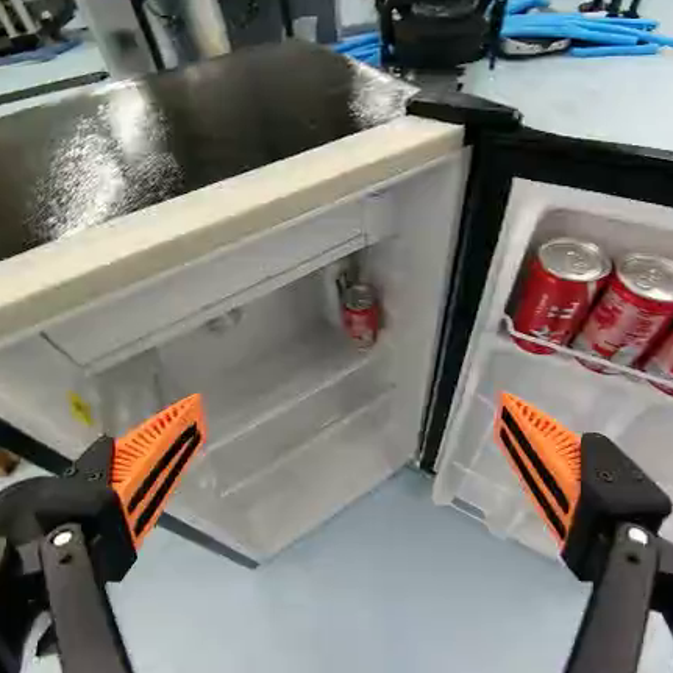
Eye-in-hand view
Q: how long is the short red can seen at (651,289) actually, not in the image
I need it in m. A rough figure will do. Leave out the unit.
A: 0.09
